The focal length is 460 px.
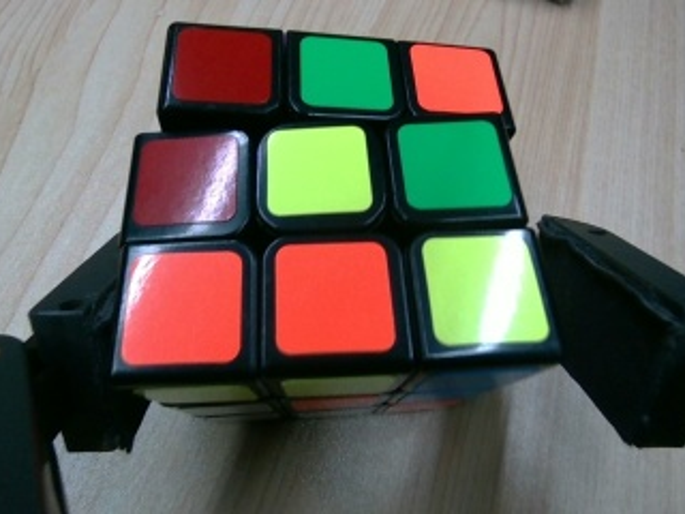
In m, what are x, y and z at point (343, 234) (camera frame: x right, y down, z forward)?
(0.000, -0.003, 0.062)

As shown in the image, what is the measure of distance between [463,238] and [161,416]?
79 millimetres

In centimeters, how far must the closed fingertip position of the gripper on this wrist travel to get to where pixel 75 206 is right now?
8.4

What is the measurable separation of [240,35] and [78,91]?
0.323 ft

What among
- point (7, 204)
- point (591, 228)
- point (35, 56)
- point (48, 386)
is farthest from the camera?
point (35, 56)

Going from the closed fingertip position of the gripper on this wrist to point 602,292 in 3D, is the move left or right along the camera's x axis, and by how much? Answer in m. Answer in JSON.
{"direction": "right", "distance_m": 0.036}

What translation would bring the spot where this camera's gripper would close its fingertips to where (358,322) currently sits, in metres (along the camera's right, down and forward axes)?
(-0.005, 0.002, -0.056)

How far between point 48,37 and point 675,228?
0.21 meters

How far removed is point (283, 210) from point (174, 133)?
0.02 meters

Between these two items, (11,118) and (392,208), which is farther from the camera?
(11,118)

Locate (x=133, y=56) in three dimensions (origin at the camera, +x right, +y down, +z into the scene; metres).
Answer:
(-0.070, -0.067, 0.152)

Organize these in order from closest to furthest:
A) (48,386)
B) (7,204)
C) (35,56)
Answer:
(48,386)
(7,204)
(35,56)

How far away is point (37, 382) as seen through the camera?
6.1cm

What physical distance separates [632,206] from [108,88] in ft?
0.54

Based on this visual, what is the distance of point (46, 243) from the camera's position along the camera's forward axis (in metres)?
0.12

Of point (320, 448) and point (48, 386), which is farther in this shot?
point (320, 448)

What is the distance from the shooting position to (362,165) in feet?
0.22

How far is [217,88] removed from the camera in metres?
0.07

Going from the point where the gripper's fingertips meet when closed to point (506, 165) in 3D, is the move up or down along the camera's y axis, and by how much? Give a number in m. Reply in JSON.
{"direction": "up", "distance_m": 0.020}

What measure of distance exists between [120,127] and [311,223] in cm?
10.5

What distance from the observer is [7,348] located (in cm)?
6.2

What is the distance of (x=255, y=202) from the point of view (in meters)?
0.07

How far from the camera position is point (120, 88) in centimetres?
14.6

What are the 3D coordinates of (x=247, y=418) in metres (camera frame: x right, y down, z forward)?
(-0.020, 0.034, 0.097)

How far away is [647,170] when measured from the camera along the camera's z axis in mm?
144

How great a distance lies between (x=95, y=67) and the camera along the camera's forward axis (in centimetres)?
14.9

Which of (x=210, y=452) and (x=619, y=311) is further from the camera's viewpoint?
(x=210, y=452)
